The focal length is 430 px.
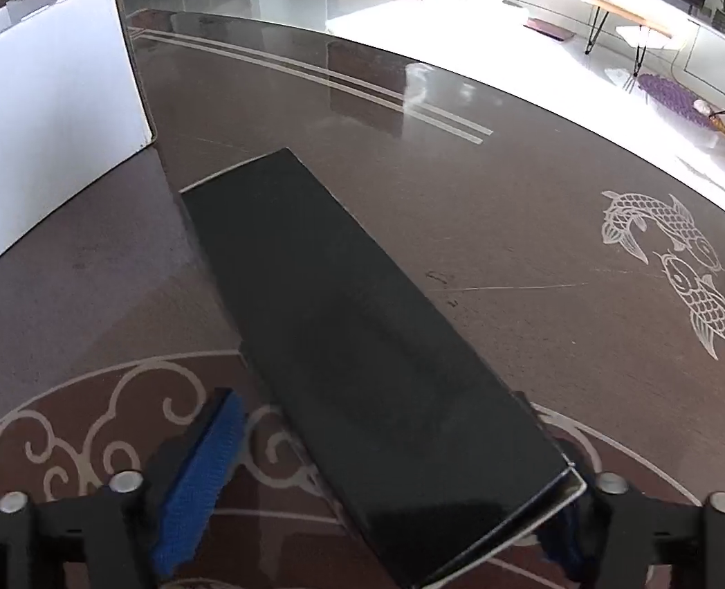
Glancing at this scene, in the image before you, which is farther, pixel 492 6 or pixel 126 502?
pixel 492 6

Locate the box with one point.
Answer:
(358, 363)

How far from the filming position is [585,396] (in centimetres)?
11.2

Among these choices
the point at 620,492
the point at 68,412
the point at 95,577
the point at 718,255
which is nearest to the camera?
the point at 95,577

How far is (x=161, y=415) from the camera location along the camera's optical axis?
10.7 centimetres

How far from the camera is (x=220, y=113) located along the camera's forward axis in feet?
0.68

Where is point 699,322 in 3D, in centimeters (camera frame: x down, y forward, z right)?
(1.2, 12.6, 13.0)

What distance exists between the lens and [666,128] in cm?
126.6

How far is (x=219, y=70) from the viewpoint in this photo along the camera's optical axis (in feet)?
0.80

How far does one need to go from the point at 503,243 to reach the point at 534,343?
0.138ft

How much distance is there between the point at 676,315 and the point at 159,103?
286 mm

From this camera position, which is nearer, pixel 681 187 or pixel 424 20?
pixel 681 187

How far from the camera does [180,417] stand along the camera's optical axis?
0.11m

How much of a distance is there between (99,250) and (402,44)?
5.860 feet

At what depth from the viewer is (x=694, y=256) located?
0.15 metres

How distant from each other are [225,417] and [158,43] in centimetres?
35.1

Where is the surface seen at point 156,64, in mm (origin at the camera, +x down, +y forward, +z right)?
(-175, 263, -158)

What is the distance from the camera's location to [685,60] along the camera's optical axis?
4.884 ft
